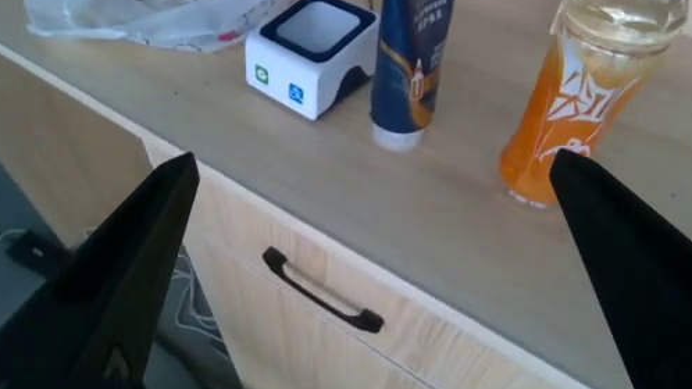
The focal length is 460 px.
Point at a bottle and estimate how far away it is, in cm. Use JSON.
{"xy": [625, 4], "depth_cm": 24.5}
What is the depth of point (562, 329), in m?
0.33
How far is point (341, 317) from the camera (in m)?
0.43
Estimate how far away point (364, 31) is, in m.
0.43
